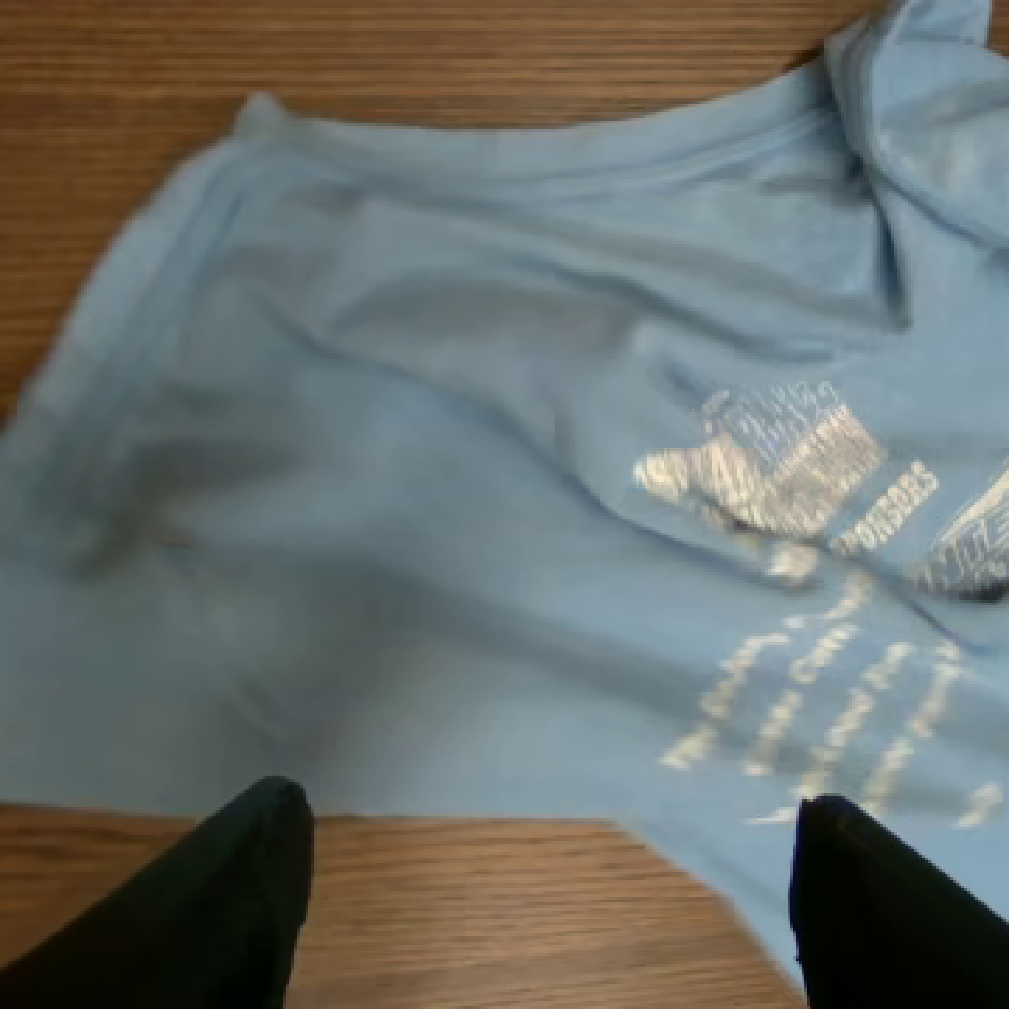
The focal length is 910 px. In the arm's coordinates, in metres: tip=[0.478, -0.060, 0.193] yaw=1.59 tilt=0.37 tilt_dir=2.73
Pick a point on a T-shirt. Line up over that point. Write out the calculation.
T-shirt: pixel (696, 463)
Spot straight below the gripper: (455, 534)
Offset right in the image ≈ 0.078 m
Offset up in the image ≈ 0.022 m
Image right, in the arm's axes = (cos(yaw), sin(yaw)) = (cos(1.59), sin(1.59)) = (-0.019, 1.000)
Image up, in the arm's axes = (-sin(yaw), cos(yaw)) = (-1.000, -0.019)
Move = offset right · image right + offset up · image up = 0.078 · (-0.019, 1.000) + 0.022 · (-1.000, -0.019) = (-0.023, 0.078) m
New position = tip + move = (0.478, -0.060) + (-0.023, 0.078) = (0.455, 0.018) m
Length of the move = √((-0.023)² + 0.078²) = 0.081 m
Lined up before the move (within 0.02 m)? 0.081 ≥ 0.02, so no
